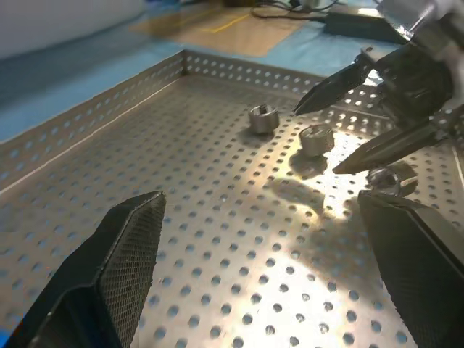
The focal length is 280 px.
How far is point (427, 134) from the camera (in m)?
0.207
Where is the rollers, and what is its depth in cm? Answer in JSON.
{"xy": [316, 138], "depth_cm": 28.7}
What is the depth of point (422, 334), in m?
0.068
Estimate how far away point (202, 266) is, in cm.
19.3
